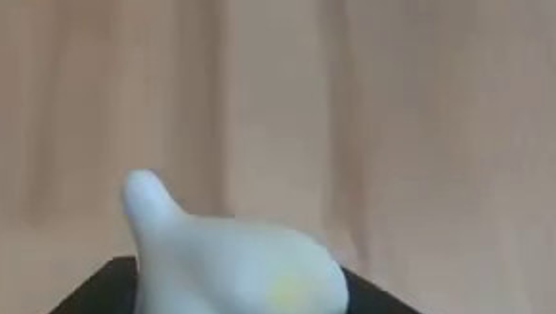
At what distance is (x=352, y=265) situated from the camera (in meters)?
0.207

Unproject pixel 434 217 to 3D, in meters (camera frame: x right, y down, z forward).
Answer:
(0.050, 0.020, 0.213)

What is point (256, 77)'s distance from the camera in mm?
239

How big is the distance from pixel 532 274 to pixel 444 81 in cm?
7.2

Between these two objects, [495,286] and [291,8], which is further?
[291,8]

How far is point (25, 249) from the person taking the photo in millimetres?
215

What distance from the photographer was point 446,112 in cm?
22.8

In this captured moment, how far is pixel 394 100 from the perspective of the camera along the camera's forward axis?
0.759 feet

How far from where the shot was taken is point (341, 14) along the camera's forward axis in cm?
24.8

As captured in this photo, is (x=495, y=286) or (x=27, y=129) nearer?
(x=495, y=286)

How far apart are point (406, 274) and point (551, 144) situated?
66 millimetres

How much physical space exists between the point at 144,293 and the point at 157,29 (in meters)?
0.182

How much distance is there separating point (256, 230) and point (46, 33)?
19.7 centimetres

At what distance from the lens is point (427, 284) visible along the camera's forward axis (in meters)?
0.204

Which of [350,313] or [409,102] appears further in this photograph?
[409,102]

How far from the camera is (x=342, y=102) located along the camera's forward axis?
0.232 meters

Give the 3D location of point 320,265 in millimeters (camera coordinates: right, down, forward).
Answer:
(6, 16, 91)

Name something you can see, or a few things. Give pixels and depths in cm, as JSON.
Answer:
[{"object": "bulb", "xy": [220, 309], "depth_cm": 8.3}]
